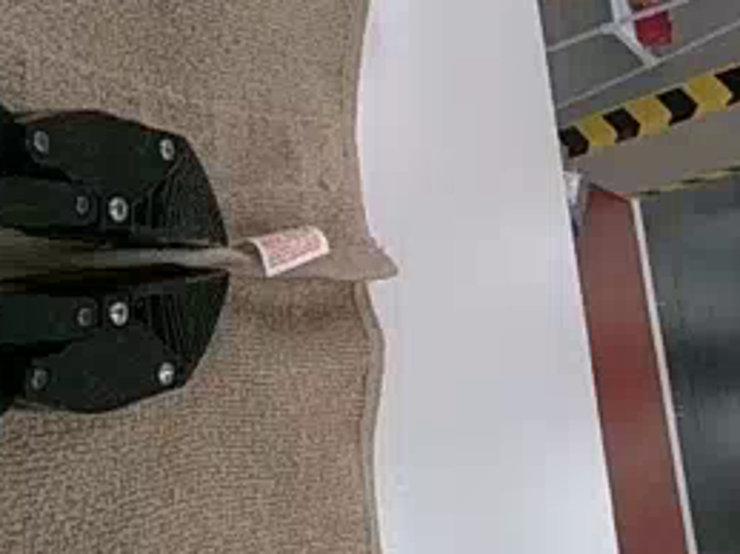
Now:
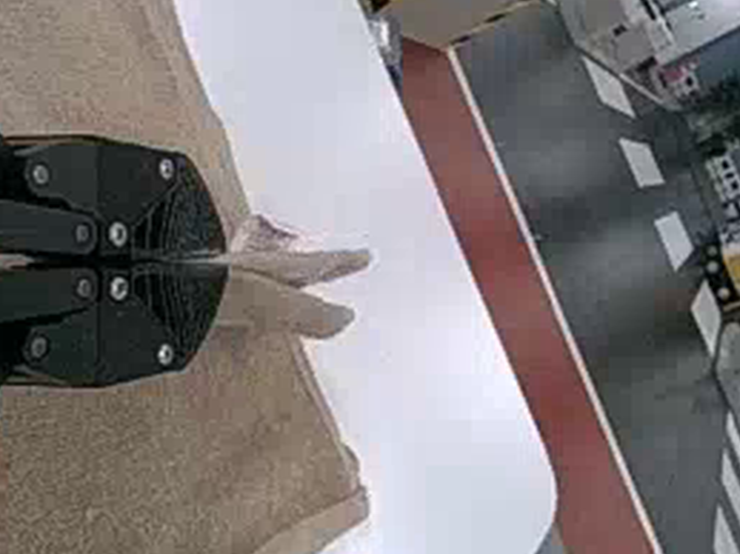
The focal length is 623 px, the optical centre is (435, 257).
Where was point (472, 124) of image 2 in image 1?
[639, 278]
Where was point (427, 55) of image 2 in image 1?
[610, 201]
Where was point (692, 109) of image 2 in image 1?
out of view
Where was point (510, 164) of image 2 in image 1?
[669, 327]
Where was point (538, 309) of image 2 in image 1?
[663, 500]
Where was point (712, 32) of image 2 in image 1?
out of view
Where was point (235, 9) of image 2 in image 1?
[453, 473]
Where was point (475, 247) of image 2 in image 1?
[612, 418]
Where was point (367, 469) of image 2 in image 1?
out of view
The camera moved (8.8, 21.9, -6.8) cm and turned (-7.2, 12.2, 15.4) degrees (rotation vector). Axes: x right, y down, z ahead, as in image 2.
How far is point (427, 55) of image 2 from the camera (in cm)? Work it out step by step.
In image 1: (610, 201)
Lens distortion: small
With the camera's turn undone = (610, 201) rotated by (7.2, -12.2, -15.4) degrees = (446, 98)
Disparity in y = 98 − 55 = 43 px
Pixels from centre = 98 − 257 = -159 px
Depth = (focal length × move down − pixels from centre × move ahead) / disparity = (623 × 21.9 − (-159) × (-6.8)) / 43 = (13643.7 − 1081.2) / 43 = 12562.5 / 43 = 292.2 cm
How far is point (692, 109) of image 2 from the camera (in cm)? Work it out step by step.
In image 1: out of view, so can't triangulate
Depth ≈ 1376.1 cm
